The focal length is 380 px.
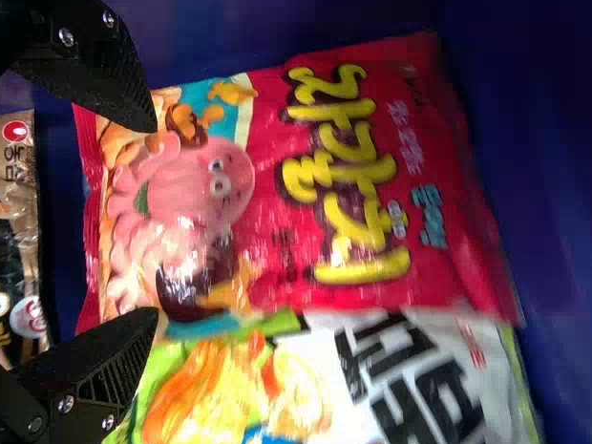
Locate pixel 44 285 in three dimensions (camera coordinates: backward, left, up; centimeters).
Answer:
(-23.7, 15.8, -4.0)

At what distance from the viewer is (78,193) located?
9.74 inches

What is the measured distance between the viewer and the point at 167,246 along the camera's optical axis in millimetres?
181

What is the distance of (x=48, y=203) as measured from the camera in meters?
0.246

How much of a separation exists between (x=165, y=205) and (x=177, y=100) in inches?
2.38

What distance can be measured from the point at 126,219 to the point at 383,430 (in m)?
0.160

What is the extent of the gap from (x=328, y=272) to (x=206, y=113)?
0.343 ft

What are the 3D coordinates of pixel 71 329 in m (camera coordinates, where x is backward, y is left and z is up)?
(-0.239, 0.142, -0.068)

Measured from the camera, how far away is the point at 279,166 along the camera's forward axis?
184 mm

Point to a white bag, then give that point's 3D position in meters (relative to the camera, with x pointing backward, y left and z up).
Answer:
(414, 373), at (-0.178, -0.056, -0.072)

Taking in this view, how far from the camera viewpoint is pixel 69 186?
24.8 cm

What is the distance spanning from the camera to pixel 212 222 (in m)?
0.181

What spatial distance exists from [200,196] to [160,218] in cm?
2.2

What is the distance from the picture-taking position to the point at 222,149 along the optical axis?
0.191 metres

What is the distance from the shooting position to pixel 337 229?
176 millimetres

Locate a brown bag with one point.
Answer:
(18, 240)
